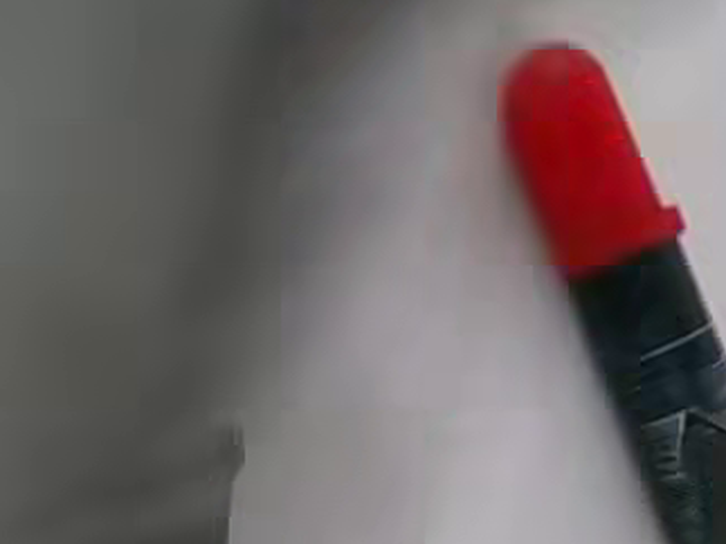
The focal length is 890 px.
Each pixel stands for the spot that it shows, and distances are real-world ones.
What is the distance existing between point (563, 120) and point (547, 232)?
0.059 feet

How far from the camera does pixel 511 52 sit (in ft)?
0.492

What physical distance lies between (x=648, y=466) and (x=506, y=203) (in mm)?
50

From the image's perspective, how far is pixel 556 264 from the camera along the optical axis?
5.77 inches

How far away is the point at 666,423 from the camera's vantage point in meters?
0.141

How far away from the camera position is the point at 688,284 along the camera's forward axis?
0.478 ft

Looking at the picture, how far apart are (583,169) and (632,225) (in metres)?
0.012

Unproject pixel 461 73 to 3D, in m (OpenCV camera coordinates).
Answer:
(0.016, -0.031, 0.144)

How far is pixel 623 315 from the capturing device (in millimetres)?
142

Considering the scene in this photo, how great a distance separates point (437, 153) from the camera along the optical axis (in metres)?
0.138

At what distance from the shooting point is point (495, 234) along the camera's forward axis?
14.1 cm

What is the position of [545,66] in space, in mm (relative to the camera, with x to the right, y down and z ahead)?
(30, -33, 146)

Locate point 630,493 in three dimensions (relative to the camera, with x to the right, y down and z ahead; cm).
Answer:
(4.5, 3.7, 14.4)

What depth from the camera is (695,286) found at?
0.483 feet

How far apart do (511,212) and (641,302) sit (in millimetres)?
26

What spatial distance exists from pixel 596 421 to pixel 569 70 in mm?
57

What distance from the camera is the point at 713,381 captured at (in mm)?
143
